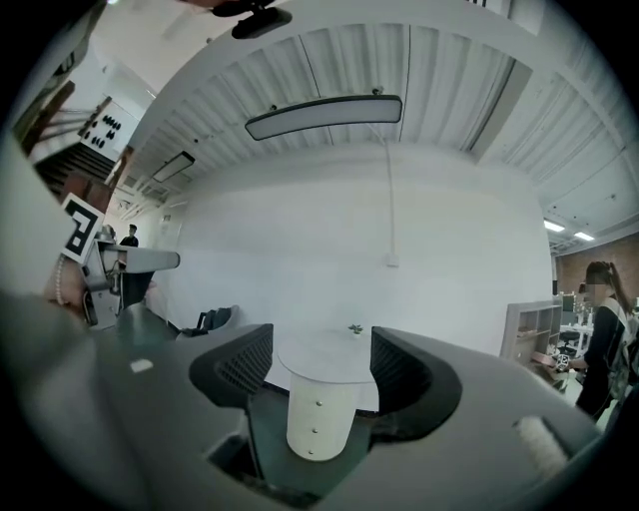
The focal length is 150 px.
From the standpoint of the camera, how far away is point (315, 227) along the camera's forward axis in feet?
4.202

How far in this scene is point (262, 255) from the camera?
4.462ft

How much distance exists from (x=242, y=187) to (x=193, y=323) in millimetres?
1837

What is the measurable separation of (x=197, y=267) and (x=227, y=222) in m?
0.726

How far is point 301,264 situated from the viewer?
1.241 m

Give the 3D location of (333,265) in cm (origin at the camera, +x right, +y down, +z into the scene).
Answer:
(9.7, 10.0, 117.0)

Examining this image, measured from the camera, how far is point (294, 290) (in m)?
1.210

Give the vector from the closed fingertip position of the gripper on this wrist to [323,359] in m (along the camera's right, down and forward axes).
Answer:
(0.018, 0.457, 0.524)

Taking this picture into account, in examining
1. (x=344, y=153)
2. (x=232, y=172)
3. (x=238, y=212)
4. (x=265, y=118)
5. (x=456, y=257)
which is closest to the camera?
(x=265, y=118)

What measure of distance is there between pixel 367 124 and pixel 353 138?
9.71 inches

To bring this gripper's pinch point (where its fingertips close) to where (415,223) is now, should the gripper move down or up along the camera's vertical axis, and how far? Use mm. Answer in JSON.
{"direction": "up", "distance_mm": 294}

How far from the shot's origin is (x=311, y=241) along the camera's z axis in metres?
1.263

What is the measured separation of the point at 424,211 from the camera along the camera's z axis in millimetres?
1074

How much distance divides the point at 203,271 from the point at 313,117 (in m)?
1.946

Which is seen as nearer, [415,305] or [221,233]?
[415,305]

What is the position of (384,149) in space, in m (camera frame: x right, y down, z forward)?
(0.639, -1.054, 1.278)

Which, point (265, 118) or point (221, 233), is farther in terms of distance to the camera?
point (221, 233)

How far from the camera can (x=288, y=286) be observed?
1229 millimetres

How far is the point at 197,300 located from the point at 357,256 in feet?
6.302

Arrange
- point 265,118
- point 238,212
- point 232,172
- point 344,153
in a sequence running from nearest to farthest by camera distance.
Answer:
point 265,118, point 344,153, point 238,212, point 232,172

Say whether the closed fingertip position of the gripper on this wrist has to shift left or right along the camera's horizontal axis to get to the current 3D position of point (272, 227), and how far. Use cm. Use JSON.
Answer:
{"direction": "left", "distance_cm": 47.1}

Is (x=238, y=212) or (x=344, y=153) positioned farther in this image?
(x=238, y=212)

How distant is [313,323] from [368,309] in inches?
17.47

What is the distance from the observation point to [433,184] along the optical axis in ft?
3.585

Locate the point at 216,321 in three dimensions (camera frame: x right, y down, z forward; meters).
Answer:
(-0.979, 0.638, 1.157)

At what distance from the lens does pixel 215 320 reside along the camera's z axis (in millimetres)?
1166

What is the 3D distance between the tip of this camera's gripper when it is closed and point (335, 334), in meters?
1.063
